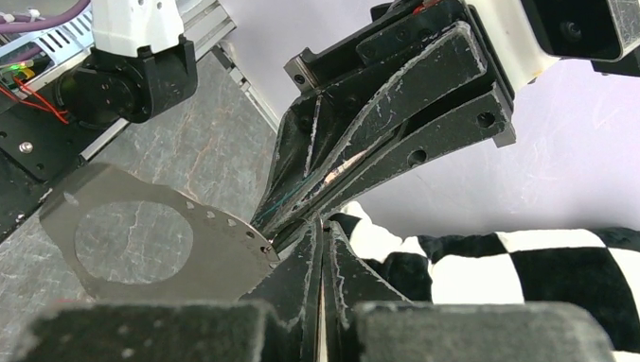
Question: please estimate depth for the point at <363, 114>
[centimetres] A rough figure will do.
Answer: 17 centimetres, roughly.

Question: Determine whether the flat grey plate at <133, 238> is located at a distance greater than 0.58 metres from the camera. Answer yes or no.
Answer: No

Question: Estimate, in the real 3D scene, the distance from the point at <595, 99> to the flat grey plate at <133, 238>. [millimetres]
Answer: Roughly 646 millimetres.

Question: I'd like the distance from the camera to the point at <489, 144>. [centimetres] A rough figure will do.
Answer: Maybe 68 centimetres.

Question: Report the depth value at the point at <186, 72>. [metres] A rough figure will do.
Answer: Somewhere near 0.40 metres.

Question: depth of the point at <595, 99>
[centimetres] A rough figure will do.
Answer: Somewhere near 58 centimetres.

